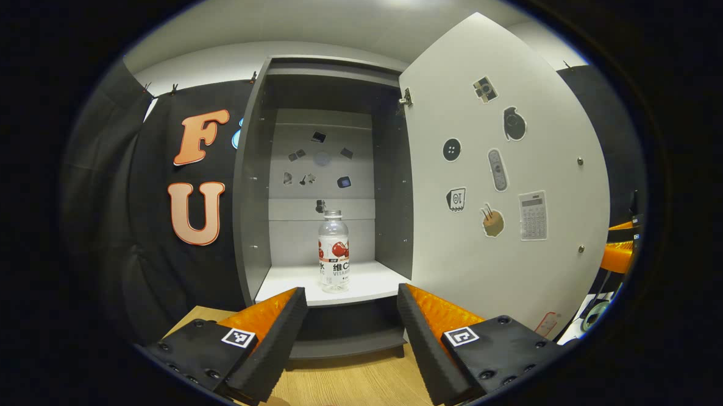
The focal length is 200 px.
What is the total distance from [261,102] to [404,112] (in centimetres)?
34.9

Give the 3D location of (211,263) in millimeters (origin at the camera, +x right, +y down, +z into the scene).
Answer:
(-629, 298, 610)

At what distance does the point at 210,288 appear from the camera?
0.593m

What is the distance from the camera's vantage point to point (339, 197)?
0.654m

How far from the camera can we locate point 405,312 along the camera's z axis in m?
0.115

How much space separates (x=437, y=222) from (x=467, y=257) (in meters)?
0.098

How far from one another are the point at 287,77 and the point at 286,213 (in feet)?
1.509

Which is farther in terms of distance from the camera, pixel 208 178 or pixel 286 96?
pixel 208 178

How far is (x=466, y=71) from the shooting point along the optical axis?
8.64 inches

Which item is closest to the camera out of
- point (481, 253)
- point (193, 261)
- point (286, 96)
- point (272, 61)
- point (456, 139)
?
point (481, 253)

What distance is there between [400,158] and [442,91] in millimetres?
239

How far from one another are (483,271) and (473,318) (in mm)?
190

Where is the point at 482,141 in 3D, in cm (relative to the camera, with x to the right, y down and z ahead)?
(17.8, -10.1, 23.2)

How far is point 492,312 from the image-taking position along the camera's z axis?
193 mm

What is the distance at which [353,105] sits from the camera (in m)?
0.600

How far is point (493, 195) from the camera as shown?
224 millimetres

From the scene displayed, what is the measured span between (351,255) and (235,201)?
0.462 metres

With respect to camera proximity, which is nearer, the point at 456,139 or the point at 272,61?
the point at 456,139

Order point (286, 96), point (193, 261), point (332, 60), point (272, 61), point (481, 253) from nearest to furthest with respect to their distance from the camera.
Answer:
1. point (481, 253)
2. point (272, 61)
3. point (332, 60)
4. point (286, 96)
5. point (193, 261)

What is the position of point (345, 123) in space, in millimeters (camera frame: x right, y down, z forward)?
(-56, -343, 681)

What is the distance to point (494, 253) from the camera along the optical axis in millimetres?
216

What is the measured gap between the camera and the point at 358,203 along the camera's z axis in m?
0.670
